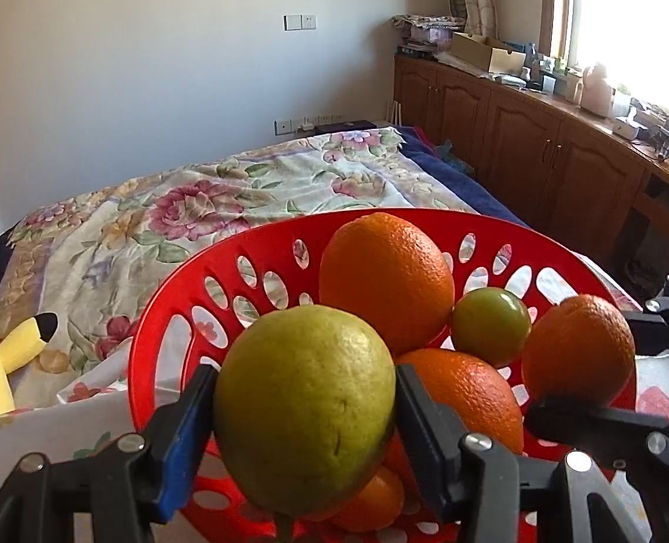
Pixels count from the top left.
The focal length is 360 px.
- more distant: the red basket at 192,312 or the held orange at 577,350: red basket
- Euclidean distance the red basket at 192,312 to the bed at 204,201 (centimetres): 83.0
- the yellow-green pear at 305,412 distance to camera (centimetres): 8.1
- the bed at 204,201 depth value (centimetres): 93.5
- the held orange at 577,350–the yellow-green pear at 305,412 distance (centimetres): 8.4
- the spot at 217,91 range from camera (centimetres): 160.4
